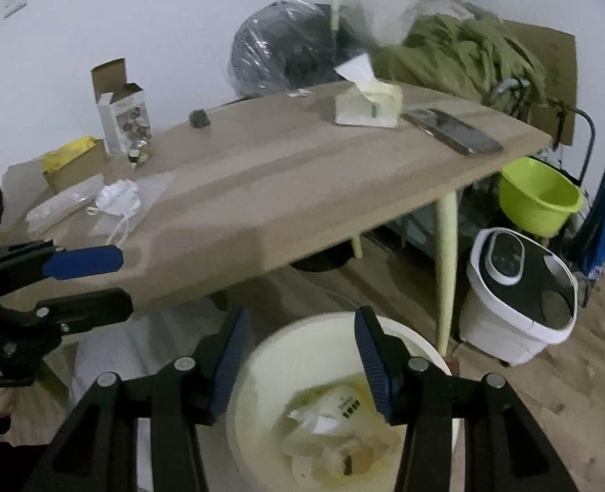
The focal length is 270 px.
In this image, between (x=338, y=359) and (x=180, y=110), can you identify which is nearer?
(x=338, y=359)

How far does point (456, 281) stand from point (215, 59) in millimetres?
1319

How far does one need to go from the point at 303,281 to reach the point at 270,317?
223 millimetres

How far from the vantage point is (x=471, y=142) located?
1.020 feet

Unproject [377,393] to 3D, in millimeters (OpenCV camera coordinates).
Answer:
(25, 49, 78)

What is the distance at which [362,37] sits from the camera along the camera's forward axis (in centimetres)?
80.5

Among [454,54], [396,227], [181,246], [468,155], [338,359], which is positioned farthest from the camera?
[396,227]

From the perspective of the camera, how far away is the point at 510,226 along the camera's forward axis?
91.3cm

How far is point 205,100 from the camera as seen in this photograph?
2.949 ft

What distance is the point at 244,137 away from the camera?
434 millimetres

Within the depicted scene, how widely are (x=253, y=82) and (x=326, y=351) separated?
95.9 cm

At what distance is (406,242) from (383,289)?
1.022 feet

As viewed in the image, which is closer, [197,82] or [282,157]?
[282,157]

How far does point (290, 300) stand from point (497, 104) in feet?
3.364

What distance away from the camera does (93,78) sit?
0.389 meters

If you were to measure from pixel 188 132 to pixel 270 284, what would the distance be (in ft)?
2.558

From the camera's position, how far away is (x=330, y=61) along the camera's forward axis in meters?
0.864

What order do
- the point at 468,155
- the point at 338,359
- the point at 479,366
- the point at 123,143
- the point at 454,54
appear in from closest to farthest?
the point at 468,155
the point at 338,359
the point at 123,143
the point at 454,54
the point at 479,366

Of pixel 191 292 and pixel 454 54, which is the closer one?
pixel 191 292

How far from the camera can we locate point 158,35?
622 mm

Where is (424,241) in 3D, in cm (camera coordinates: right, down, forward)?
(53.4, -1.6, 110.4)

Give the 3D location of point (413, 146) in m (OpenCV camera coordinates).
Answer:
(0.149, -0.131, 0.325)

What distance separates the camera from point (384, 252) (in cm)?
123.6
